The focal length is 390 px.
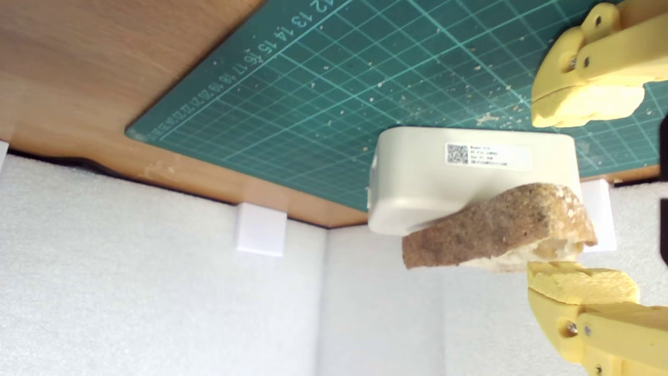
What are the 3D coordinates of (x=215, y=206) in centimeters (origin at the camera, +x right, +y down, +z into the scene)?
(-15.1, 1.3, 54.0)

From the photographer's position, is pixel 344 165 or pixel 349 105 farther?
pixel 344 165

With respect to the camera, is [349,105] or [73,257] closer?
[349,105]

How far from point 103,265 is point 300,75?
34.1 cm

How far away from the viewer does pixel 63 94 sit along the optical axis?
292 mm

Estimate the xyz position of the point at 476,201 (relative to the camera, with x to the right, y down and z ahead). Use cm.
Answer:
(10.6, 0.3, 27.0)

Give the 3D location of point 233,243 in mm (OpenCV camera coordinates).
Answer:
(-127, 66, 548)

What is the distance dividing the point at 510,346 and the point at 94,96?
0.449 metres

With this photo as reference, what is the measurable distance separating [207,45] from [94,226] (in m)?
0.312

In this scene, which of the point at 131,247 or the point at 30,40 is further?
the point at 131,247

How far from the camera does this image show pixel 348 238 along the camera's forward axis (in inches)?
24.77

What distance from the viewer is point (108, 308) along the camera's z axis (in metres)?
0.433

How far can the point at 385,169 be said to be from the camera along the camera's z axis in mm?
288

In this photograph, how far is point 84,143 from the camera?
0.383 metres

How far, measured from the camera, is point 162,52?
23.2 centimetres

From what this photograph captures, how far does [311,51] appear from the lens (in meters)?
0.215

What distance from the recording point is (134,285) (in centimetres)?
45.4

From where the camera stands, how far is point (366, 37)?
0.200 m

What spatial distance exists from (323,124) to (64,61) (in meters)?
0.177

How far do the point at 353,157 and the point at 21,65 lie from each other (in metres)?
0.255

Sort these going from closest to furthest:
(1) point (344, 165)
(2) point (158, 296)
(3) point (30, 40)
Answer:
(3) point (30, 40), (1) point (344, 165), (2) point (158, 296)

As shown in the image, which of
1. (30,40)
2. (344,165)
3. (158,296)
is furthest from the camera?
(158,296)

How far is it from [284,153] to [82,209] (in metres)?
0.249
